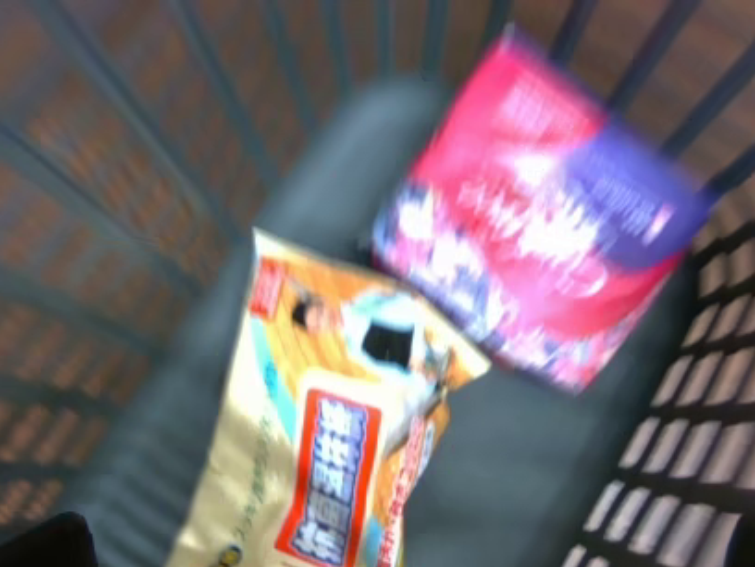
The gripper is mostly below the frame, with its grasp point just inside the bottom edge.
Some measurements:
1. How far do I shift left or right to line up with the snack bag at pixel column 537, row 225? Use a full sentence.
The horizontal offset in the image from the tool tip to the snack bag at pixel column 537, row 225 is 64mm to the right.
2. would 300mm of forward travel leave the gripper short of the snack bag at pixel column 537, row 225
No
